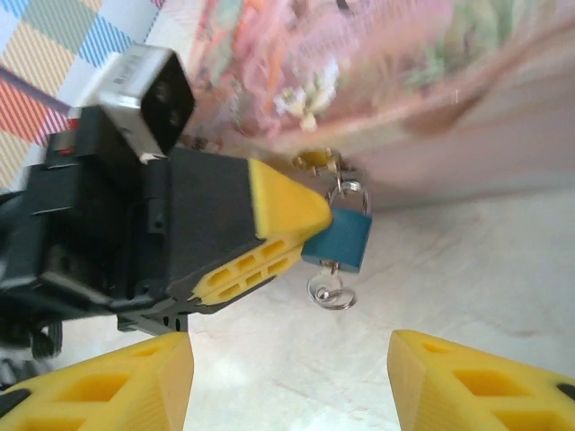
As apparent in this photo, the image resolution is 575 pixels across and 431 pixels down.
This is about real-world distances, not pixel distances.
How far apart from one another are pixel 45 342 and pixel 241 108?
0.457 feet

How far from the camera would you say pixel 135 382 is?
67mm

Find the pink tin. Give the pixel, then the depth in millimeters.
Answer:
[404,54], 124 millimeters

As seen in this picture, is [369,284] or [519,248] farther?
[369,284]

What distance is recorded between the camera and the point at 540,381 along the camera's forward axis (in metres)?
0.064

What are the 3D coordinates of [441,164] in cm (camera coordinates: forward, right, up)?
(14.5, 6.5, 2.1)

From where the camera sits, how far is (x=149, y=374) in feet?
0.228

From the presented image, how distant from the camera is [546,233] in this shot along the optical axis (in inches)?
5.94

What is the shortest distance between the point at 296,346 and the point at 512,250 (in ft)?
0.415

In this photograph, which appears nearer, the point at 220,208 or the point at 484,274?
the point at 220,208

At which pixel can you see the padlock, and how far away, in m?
(341, 238), 0.141 m

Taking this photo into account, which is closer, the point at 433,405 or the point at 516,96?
the point at 433,405

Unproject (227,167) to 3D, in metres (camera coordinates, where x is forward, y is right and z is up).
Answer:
(0.137, -0.021, 0.019)

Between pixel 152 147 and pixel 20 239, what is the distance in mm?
82

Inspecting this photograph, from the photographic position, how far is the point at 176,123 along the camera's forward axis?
0.601ft

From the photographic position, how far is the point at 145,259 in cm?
13.2

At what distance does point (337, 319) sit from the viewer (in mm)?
202

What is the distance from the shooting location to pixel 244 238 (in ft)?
0.406

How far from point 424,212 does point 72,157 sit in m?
0.165
